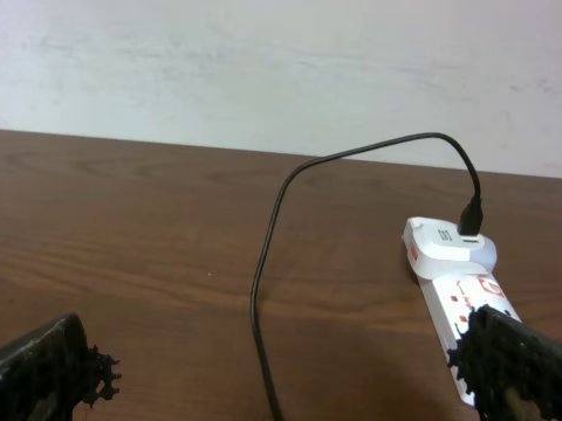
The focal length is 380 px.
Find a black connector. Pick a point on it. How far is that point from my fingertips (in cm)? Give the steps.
Where the fingertips would meet: at (269, 348), depth: about 9.5 cm
Black connector: at (470, 223), depth: about 33.3 cm
Ahead = object depth - fingertip depth = 33.3 - 9.5 = 23.8 cm
Right of the fingertips: about 17.6 cm
Down from the fingertips: about -2.1 cm
Total distance = sqrt(ahead^2 + right^2 + down^2) = sqrt(23.8^2 + 17.6^2 + (-2.1)^2) = 29.7 cm
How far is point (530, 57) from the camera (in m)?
0.514
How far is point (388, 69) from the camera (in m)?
0.542
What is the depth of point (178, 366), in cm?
27.5
